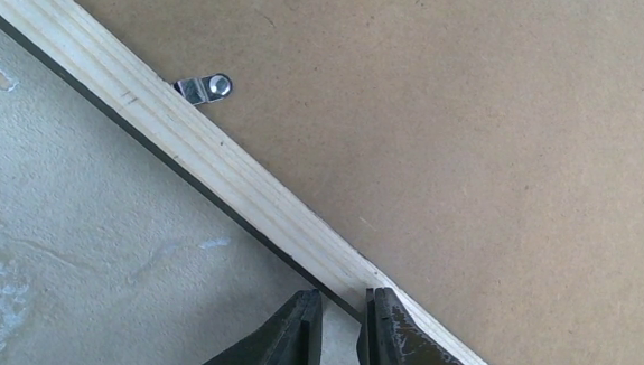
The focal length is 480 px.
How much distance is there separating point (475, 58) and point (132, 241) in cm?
13.4

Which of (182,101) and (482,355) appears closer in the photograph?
(182,101)

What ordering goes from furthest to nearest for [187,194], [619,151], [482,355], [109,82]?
[619,151], [482,355], [187,194], [109,82]

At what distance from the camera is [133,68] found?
0.438 ft

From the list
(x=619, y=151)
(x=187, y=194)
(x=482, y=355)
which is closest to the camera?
(x=187, y=194)

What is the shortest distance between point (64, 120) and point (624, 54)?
221mm

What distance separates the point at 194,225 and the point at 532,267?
5.03 inches

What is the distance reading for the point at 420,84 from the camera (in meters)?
0.172

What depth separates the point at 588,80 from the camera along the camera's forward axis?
7.82 inches

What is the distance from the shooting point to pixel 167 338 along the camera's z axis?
146 millimetres

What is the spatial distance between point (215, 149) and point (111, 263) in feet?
0.148

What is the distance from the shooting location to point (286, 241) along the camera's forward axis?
145 mm

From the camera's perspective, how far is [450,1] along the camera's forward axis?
7.01 inches

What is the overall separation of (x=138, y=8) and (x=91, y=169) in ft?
0.156

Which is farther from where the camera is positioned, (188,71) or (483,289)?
(483,289)

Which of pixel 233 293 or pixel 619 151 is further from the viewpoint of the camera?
pixel 619 151

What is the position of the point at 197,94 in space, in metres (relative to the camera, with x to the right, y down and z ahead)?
(-0.036, -0.025, 0.147)

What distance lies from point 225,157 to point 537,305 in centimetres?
13.2

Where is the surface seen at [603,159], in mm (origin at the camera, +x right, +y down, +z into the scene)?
(122, -10, 198)

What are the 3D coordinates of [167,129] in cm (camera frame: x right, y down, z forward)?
(-4.1, -1.4, 13.6)

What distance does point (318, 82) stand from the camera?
160 mm

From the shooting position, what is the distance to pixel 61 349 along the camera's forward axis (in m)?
0.137

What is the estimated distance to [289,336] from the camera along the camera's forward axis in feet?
0.328
